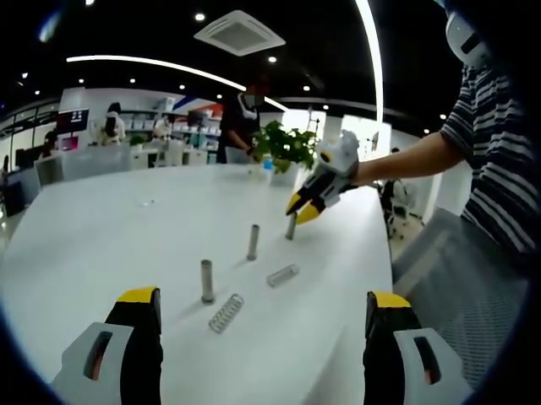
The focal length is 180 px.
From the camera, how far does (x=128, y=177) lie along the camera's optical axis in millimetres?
653

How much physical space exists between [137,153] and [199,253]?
271.6cm

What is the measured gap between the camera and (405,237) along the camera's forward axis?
2.522 m

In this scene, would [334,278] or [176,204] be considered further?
[176,204]

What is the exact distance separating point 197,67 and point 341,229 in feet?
15.495

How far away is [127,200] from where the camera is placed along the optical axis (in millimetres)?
416

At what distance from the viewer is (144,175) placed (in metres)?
0.710

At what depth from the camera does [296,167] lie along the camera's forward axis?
87.1cm

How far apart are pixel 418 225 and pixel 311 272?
190.30 inches

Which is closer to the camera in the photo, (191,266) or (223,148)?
(191,266)

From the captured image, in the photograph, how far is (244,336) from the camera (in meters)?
0.148

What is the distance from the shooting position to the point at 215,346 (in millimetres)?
129

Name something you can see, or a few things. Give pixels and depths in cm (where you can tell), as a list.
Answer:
- striped sleeve [457, 123]
- pins [208, 281]: 17.0 cm

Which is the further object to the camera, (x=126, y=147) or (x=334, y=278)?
(x=126, y=147)

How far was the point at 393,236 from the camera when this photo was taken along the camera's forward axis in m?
2.519

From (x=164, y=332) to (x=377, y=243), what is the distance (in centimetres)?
47.6

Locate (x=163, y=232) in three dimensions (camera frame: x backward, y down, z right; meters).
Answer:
(-0.307, 0.045, -0.200)

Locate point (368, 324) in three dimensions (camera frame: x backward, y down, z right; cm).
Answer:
(-7.5, 6.7, 5.9)
